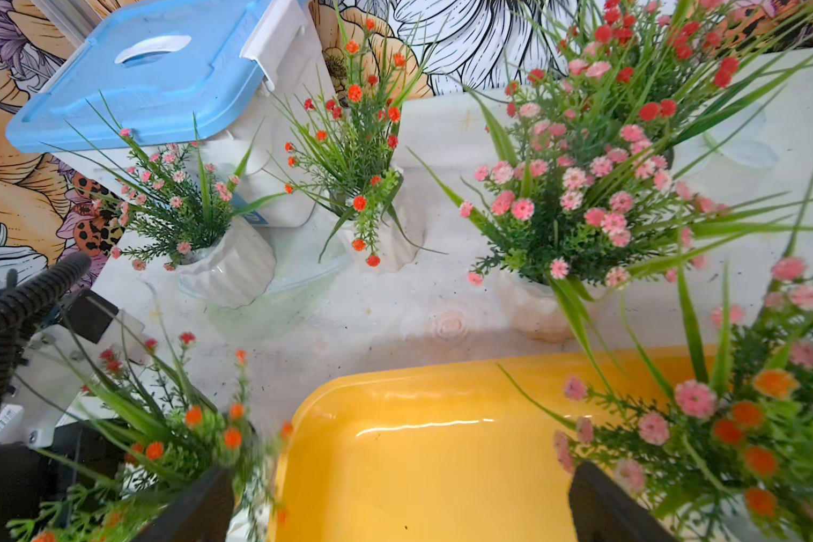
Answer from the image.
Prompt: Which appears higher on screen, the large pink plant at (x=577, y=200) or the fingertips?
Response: the large pink plant at (x=577, y=200)

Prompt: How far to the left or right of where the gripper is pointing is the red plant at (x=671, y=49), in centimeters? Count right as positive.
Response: 16.2

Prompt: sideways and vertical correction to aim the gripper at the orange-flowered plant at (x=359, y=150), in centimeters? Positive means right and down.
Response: [-3.2, -4.3]

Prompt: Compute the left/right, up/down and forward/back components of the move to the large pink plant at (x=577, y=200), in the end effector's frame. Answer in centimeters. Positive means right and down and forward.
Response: [9.0, -3.8, 11.8]

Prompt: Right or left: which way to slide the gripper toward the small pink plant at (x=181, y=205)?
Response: left

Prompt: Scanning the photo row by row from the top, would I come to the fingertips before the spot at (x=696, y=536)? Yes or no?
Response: yes

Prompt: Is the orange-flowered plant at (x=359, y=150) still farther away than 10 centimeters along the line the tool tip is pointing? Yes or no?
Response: yes

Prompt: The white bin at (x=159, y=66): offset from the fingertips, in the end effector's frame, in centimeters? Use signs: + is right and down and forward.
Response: [-24.4, -10.1, 34.8]

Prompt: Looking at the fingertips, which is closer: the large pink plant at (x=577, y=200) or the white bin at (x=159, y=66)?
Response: large pink plant

